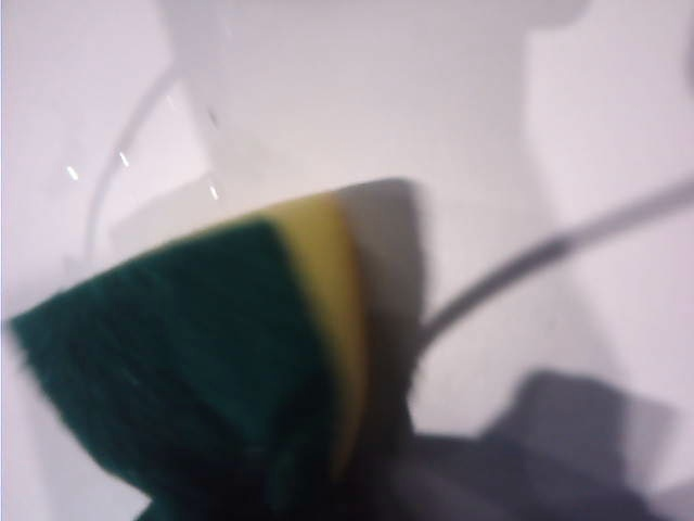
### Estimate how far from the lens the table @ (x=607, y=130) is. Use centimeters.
7.0 centimeters

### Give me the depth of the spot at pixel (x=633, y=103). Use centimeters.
6.8 centimeters

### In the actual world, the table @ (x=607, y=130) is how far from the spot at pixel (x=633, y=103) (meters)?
0.005 meters

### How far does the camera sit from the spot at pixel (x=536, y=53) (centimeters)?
7.3 centimeters

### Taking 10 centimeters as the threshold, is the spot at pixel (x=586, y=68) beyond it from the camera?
no

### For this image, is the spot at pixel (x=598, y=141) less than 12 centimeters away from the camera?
yes

